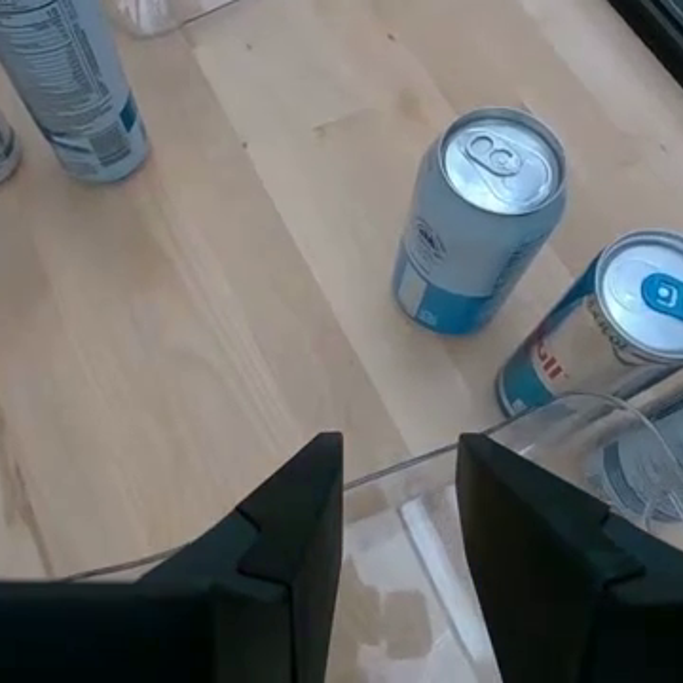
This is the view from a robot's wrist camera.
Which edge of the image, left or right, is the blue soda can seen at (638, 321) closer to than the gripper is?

Right

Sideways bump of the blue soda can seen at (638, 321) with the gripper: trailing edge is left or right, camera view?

Left

